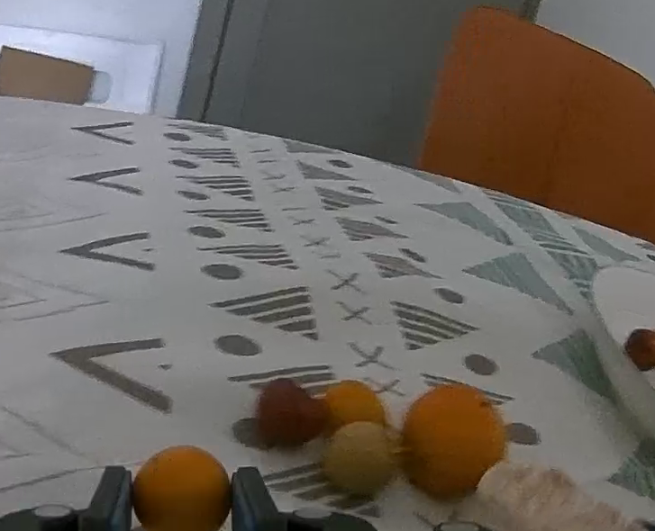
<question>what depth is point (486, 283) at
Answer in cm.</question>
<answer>40.9 cm</answer>
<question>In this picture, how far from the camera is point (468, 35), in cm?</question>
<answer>78.4 cm</answer>
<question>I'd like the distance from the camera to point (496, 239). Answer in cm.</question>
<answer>48.1 cm</answer>
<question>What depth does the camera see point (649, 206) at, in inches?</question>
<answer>35.3 in</answer>
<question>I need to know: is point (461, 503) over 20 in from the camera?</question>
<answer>no</answer>
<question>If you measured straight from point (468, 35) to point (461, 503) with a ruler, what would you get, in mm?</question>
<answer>672 mm</answer>
